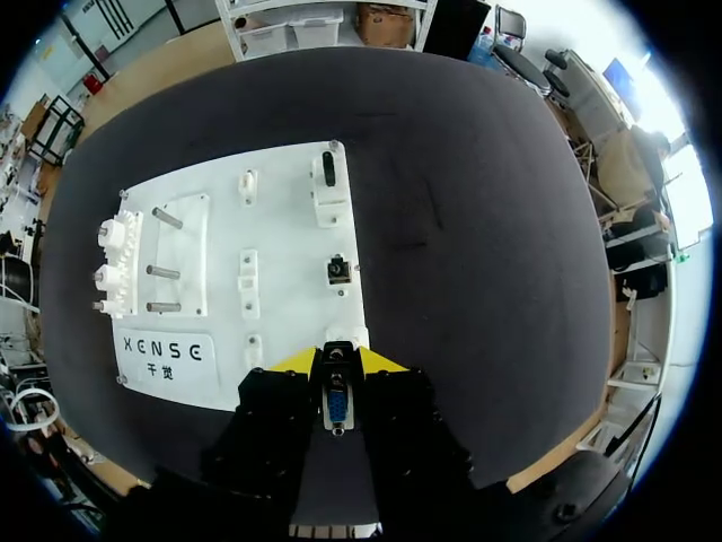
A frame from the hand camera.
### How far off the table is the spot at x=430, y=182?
Approx. 0.0 cm

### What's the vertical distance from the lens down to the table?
Approx. 20.5 cm

